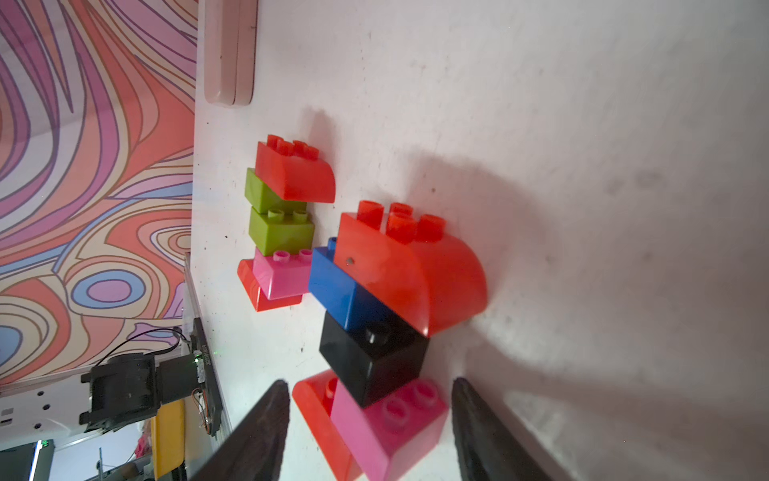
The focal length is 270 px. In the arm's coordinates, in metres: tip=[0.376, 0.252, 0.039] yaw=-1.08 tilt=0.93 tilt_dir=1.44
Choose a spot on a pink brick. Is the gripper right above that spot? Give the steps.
Pink brick: pixel (387, 421)
Where the gripper would land: (376, 392)
Gap right in the image ≈ 0.005 m
Gap up in the image ≈ -0.008 m
Image right, in the arm's axes = (cos(yaw), sin(yaw)) = (cos(-1.08), sin(-1.08)) = (0.471, -0.882)
Image up, in the arm's axes = (-sin(yaw), cos(yaw)) = (0.882, 0.471)
Move = gap right × image right + gap up × image up = 0.005 × (0.471, -0.882) + (-0.008) × (0.882, 0.471) = (-0.005, -0.008) m
Goal = tip + move = (0.376, 0.252) + (-0.005, -0.008) = (0.371, 0.244) m
Distance to move = √((-0.005)² + (-0.008)²) = 0.009 m
Lined up (within 0.02 m)? 0.009 < 0.02, so yes
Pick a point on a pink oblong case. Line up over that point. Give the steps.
Pink oblong case: pixel (228, 54)
Where the gripper would land: (376, 392)
Gap right in the image ≈ -0.197 m
Gap up in the image ≈ 0.212 m
Image right, in the arm's axes = (cos(yaw), sin(yaw)) = (cos(-1.08), sin(-1.08)) = (0.471, -0.882)
Image up, in the arm's axes = (-sin(yaw), cos(yaw)) = (0.882, 0.471)
Move = gap right × image right + gap up × image up = -0.197 × (0.471, -0.882) + 0.212 × (0.882, 0.471) = (0.094, 0.274) m
Goal = tip + move = (0.376, 0.252) + (0.094, 0.274) = (0.470, 0.526) m
Distance to move = √(0.094² + 0.274²) = 0.290 m
Lined up before moving (within 0.02 m)? 0.290 ≥ 0.02, so no
